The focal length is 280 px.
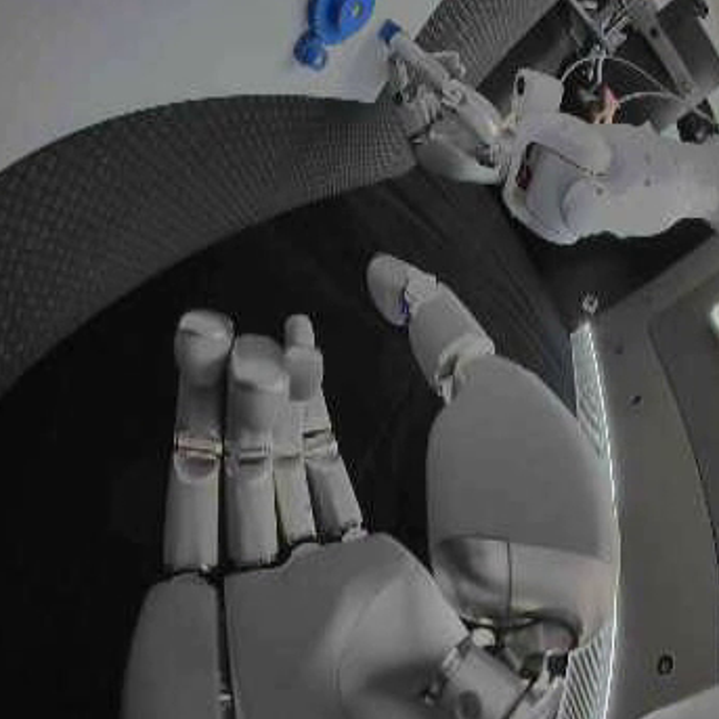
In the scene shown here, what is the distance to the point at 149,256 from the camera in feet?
0.681

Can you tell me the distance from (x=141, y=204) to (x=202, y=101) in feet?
0.245

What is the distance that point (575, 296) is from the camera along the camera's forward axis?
2.325 metres

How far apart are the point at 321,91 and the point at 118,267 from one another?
220mm

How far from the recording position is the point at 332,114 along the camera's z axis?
272 millimetres

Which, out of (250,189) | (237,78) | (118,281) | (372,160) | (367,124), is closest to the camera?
(237,78)

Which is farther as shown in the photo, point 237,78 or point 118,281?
point 118,281

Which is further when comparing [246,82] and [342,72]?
[342,72]

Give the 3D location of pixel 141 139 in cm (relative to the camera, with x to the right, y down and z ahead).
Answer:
(-13.7, -11.2, 12.7)

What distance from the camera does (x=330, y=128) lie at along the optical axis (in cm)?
29.3

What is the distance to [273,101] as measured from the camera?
0.196 meters

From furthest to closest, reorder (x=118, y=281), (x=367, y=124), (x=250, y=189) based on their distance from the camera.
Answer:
1. (x=367, y=124)
2. (x=250, y=189)
3. (x=118, y=281)

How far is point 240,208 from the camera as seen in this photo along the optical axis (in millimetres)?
279

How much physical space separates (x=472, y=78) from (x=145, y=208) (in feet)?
1.981

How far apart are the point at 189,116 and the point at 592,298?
321.8cm

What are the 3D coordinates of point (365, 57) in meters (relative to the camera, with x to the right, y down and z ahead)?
(0.005, -0.240, 0.222)

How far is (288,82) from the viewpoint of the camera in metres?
0.186

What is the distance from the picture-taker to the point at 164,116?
12.9 centimetres

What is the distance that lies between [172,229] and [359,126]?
26.2 cm

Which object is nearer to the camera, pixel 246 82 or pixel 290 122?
pixel 246 82

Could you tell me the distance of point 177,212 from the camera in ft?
0.665

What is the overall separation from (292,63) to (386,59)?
5.25 inches

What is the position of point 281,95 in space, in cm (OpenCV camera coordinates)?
(-6.6, -18.0, 19.7)
